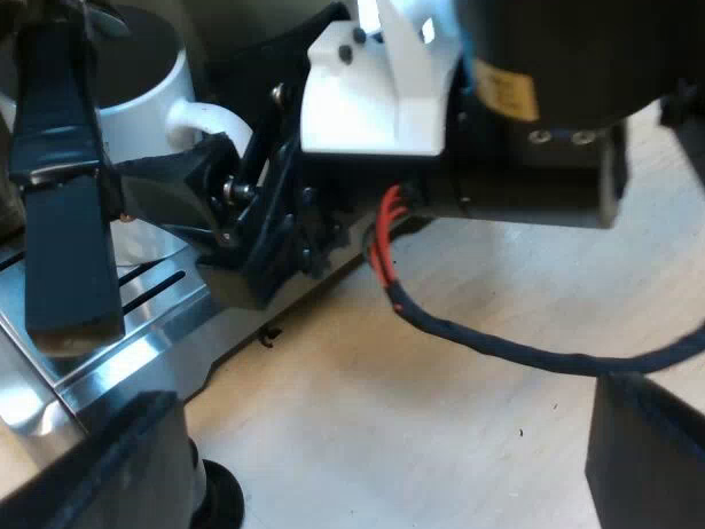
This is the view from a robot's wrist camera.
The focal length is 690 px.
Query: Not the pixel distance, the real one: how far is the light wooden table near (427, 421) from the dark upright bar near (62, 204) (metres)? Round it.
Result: 0.23 metres
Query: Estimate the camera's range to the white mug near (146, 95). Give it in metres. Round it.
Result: 0.29 metres
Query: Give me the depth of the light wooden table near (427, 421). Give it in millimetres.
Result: 363 millimetres
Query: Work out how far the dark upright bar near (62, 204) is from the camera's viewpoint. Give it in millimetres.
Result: 186 millimetres
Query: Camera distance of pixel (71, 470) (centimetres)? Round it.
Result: 9 centimetres
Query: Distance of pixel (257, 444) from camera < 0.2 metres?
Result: no
